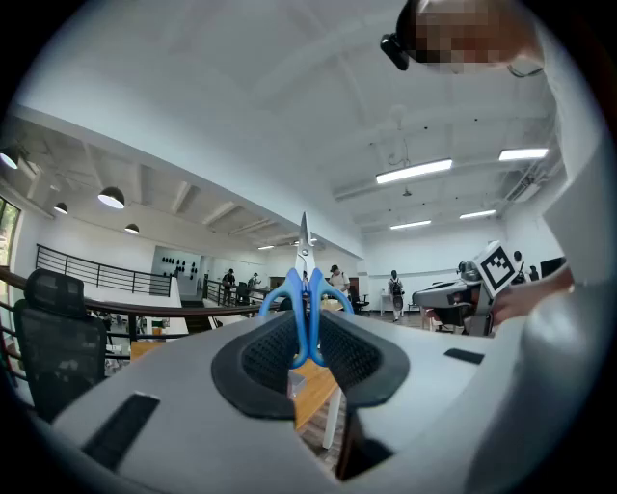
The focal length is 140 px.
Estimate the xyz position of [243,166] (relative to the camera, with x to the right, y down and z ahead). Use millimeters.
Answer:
(-749, -894, 1509)

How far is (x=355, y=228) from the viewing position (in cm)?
518.7

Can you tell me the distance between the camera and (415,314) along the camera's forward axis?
4185 millimetres

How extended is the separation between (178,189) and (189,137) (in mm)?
3594

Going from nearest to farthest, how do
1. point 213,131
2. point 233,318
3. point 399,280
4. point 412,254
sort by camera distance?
point 213,131, point 233,318, point 399,280, point 412,254

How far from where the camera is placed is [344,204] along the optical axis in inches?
168.82

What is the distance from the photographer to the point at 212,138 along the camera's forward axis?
1.17 metres

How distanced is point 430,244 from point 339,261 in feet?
12.39

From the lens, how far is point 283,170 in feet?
7.05

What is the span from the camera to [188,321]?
3578mm

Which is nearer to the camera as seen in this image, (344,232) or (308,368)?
(308,368)

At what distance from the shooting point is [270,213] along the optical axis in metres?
1.87

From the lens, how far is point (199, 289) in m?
5.32

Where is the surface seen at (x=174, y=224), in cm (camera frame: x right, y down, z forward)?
(-516.8, -71.2, 449.0)

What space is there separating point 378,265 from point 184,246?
7.79 meters

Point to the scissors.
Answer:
(305,289)

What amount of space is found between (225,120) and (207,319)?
6.17m

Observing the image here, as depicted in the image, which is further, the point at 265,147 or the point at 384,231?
the point at 384,231
